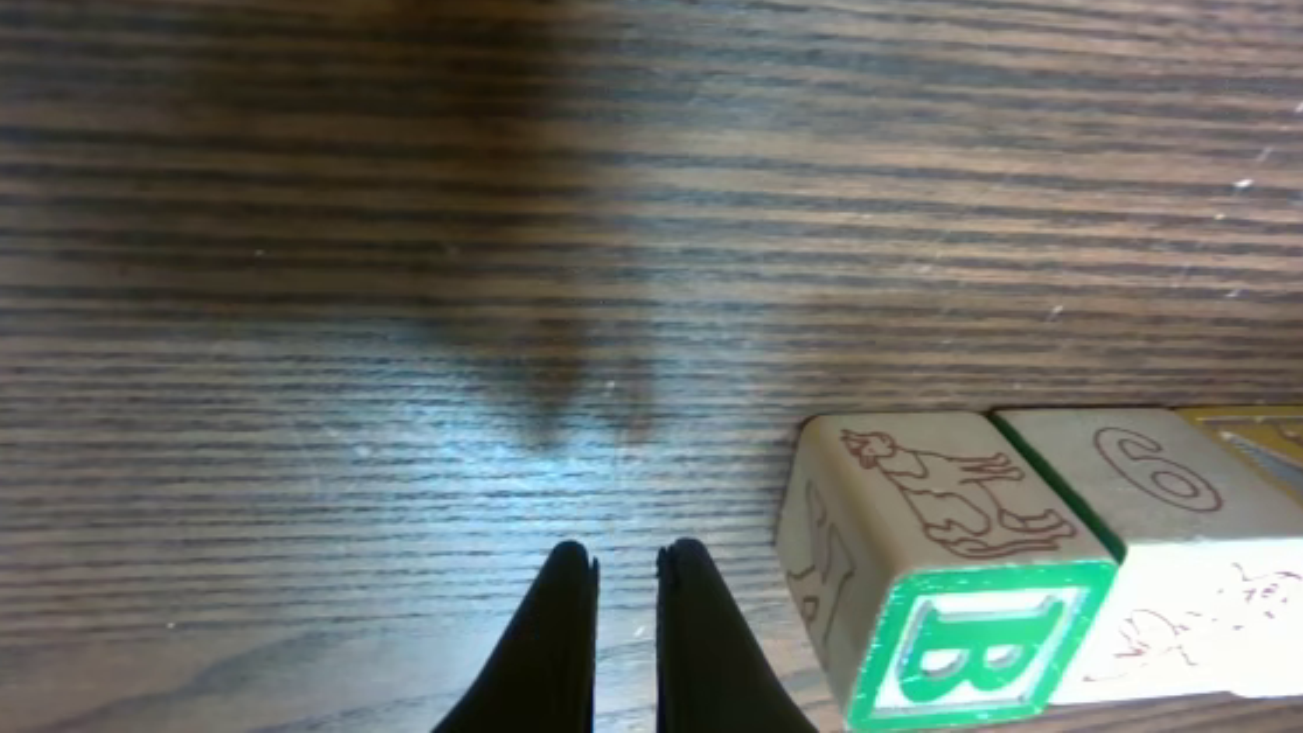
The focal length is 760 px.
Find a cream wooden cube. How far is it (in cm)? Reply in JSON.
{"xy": [949, 568], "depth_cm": 8.7}
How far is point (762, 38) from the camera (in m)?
0.084
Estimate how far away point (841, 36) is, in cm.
8.5
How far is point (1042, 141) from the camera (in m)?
0.095
